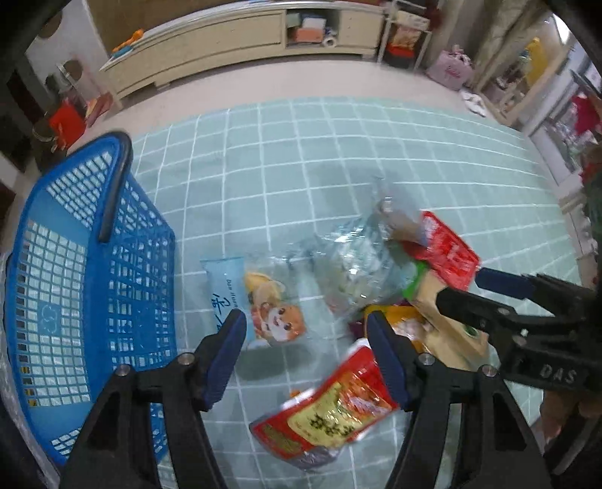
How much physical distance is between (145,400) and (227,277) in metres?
0.169

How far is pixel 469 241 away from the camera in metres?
0.248

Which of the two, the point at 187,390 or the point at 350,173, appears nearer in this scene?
the point at 187,390

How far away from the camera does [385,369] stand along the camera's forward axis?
8.5cm

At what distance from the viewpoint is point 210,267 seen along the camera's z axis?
0.226 meters

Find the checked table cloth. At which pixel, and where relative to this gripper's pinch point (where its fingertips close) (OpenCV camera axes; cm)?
(339, 151), offset (4.5, -16.3, 14.5)

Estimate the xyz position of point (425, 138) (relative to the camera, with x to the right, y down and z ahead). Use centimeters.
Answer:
(19.1, -17.6, 29.5)

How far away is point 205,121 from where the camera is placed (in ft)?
1.113

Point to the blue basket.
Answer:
(75, 282)

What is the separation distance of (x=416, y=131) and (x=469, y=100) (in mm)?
1433

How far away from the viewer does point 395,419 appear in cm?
18.6

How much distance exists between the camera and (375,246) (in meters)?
0.240

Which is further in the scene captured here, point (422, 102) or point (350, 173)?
point (422, 102)

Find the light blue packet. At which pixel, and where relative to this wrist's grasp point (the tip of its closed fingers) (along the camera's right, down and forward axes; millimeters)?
(259, 301), offset (-41, 12, 82)

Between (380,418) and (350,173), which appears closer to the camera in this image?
(380,418)

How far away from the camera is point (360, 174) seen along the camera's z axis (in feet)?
0.874

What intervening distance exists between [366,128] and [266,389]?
0.349m

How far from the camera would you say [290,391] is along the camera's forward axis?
0.640 ft

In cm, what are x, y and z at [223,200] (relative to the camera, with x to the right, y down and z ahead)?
(-9.2, -5.8, 25.0)

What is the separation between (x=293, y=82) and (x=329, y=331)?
1183 millimetres
